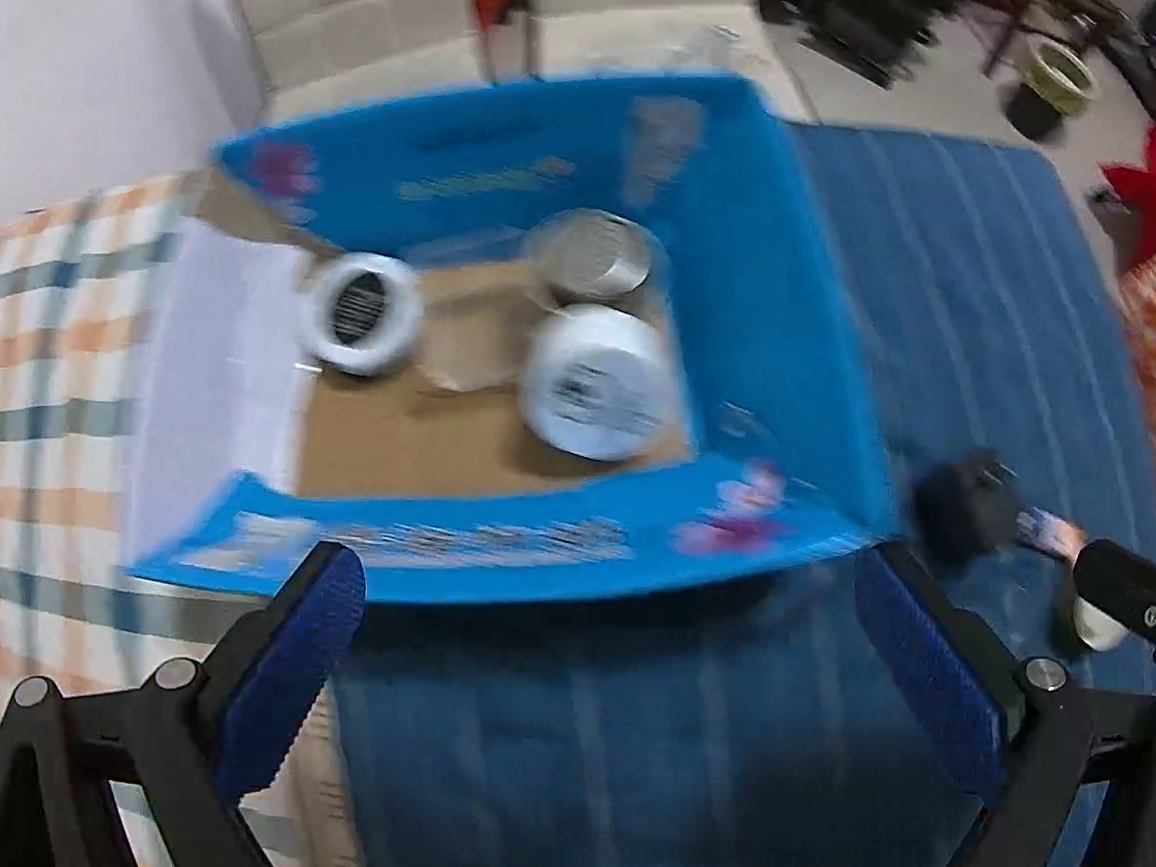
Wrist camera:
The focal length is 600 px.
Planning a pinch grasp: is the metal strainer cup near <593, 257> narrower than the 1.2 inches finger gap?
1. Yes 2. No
2
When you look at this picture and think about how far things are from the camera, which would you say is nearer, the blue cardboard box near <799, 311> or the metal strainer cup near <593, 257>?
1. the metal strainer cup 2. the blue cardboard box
2
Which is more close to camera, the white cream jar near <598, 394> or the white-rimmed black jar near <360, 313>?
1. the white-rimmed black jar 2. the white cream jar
2
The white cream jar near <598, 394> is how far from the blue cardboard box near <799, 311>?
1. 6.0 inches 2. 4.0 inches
2
